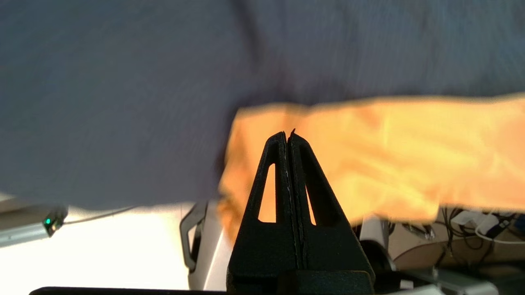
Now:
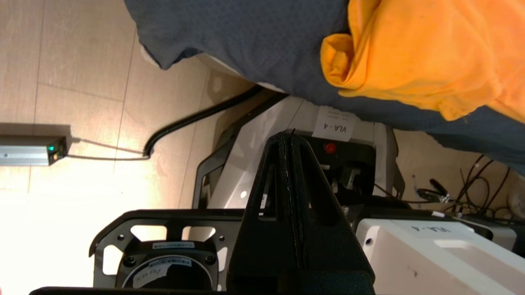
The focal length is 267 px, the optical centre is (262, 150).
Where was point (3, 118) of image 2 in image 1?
[0, 197]
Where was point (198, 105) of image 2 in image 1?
hidden
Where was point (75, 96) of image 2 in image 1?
hidden
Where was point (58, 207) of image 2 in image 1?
[74, 260]
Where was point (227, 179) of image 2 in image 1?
[209, 233]
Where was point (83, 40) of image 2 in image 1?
hidden
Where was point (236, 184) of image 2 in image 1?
[219, 236]
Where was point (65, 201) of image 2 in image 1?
[78, 254]
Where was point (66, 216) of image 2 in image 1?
[83, 266]
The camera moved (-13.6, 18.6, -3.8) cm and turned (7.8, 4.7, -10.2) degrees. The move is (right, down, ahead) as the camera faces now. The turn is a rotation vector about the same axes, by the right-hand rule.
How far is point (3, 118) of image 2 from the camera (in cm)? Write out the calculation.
Match in image 1: (0, 197)
Lens distortion: small
Corrected for the turn = (0, 197) rotated by (-7.8, -4.7, 10.2) degrees = (-62, 186)
Parallax in y = 186 - 118 = 68 px
Pixels from centre = 186 - 150 = 36 px
Depth = (focal length * move down - pixels from centre * move ahead) / parallax = (267 * 18.6 - 36 * (-3.8)) / 68 = (4966.2 - (-136.8)) / 68 = 5103 / 68 = 75.0 cm
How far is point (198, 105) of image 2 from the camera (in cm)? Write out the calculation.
Match in image 1: hidden, so can't triangulate
Estimated depth: about 85.2 cm
